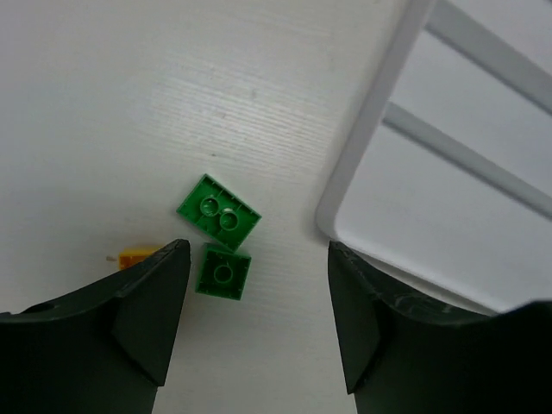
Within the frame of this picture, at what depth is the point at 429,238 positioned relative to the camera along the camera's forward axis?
0.28 metres

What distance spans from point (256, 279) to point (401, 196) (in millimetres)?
134

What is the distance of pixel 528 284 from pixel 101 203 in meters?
0.37

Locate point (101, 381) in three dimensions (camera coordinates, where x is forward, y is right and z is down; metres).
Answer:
(0.074, -0.037, 0.038)

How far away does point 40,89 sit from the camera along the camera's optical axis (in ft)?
0.70

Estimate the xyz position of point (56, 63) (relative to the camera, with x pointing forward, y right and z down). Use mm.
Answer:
(213, -136, -93)

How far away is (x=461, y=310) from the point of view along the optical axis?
76 mm

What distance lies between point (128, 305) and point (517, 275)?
34.8 cm

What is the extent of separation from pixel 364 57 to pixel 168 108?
5.94 inches

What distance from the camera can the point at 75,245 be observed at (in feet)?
0.74

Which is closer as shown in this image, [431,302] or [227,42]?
[431,302]

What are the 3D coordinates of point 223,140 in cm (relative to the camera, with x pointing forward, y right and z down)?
(24.1, -3.2, -5.0)

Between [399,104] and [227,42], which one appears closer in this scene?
[227,42]

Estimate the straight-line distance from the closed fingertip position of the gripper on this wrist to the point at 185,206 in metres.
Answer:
0.09

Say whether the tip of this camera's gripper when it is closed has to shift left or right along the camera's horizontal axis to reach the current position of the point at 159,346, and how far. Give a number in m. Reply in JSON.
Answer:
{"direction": "left", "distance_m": 0.031}

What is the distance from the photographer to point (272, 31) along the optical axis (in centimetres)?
23.9

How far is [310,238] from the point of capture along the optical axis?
26.3 centimetres

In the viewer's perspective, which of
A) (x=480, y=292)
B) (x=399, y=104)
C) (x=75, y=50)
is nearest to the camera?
(x=75, y=50)

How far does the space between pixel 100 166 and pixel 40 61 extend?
0.239 ft

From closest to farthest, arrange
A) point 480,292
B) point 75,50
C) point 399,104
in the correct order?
1. point 75,50
2. point 399,104
3. point 480,292

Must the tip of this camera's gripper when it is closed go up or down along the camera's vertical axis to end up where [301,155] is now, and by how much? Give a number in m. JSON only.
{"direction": "up", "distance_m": 0.058}

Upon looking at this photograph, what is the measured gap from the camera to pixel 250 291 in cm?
25.8

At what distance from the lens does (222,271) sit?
0.763 feet

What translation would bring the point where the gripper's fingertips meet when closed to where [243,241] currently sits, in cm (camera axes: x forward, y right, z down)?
(10.2, -1.4, 0.6)

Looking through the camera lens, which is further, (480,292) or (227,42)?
(480,292)

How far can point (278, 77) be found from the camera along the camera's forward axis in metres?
0.24

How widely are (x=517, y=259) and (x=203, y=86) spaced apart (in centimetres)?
31.2
